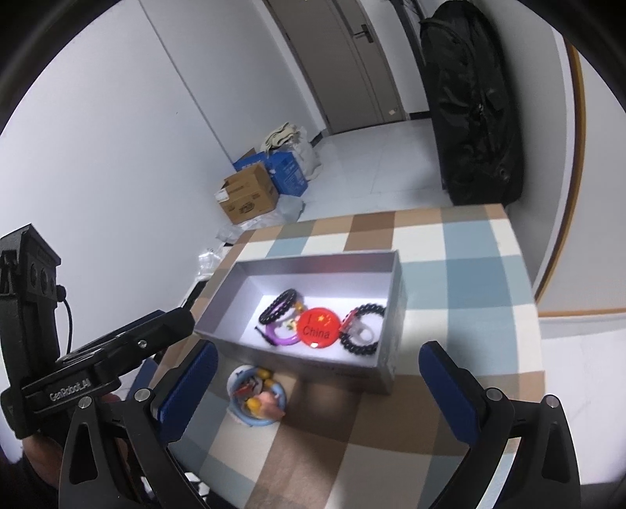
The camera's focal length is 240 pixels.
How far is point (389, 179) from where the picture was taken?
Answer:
48.0 in
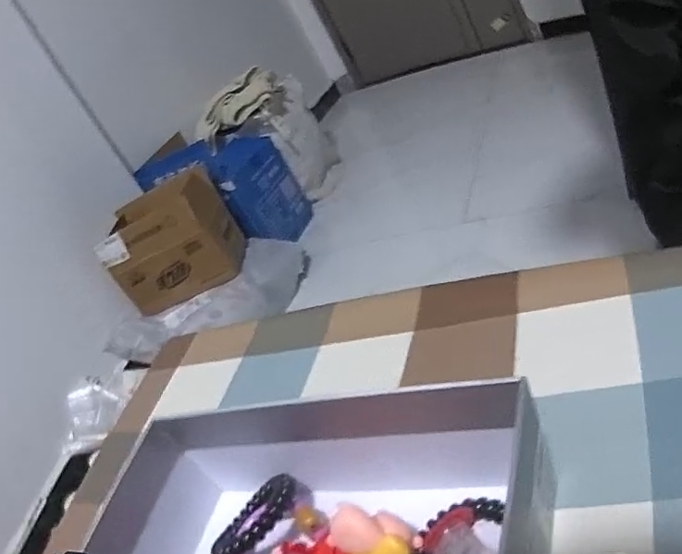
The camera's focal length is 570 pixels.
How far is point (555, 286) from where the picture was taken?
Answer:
12.0 in
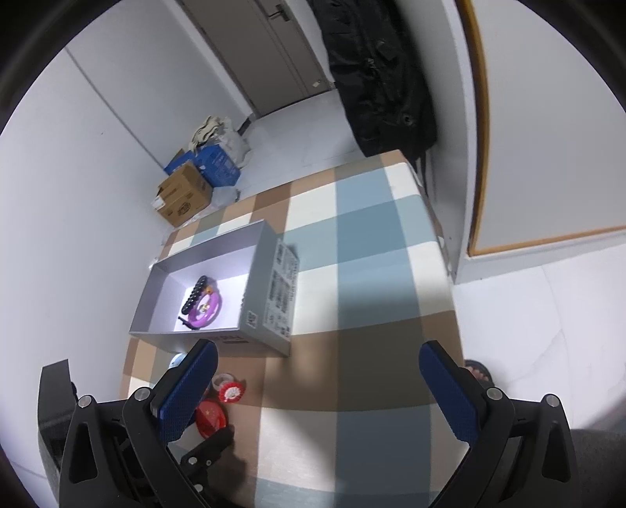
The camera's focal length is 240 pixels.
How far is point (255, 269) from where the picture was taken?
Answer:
6.6 in
